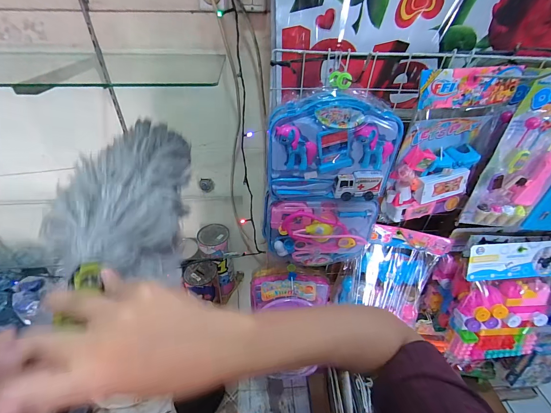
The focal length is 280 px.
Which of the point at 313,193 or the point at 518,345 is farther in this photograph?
the point at 518,345

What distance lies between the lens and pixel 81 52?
2.012 feet

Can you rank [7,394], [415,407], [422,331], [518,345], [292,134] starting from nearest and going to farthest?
1. [7,394]
2. [415,407]
3. [292,134]
4. [518,345]
5. [422,331]

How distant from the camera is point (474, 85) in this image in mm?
428

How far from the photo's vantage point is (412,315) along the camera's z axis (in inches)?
28.05

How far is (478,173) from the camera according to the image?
20.47 inches

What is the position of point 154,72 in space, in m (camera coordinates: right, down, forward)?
(-0.286, -0.316, 0.653)

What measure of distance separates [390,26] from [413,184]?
28.2 centimetres

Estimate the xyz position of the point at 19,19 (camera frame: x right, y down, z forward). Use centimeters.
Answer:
(-53.7, -39.2, 57.8)

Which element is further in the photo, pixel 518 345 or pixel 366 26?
pixel 518 345

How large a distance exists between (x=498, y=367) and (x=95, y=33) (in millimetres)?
1623

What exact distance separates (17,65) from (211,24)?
462 millimetres

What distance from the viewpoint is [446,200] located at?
1.790 feet

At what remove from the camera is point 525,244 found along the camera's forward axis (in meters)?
0.559

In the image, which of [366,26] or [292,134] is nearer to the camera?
[292,134]

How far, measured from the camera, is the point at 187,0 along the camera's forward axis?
0.569m

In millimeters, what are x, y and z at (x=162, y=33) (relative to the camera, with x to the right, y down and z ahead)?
(-256, -391, 621)

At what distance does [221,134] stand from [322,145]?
15.74 inches

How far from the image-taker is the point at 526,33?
0.482 metres

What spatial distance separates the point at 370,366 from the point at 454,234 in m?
0.455

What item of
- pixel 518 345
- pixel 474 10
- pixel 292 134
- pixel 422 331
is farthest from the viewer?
pixel 422 331

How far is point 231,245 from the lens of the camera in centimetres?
95.4

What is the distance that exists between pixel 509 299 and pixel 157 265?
692mm
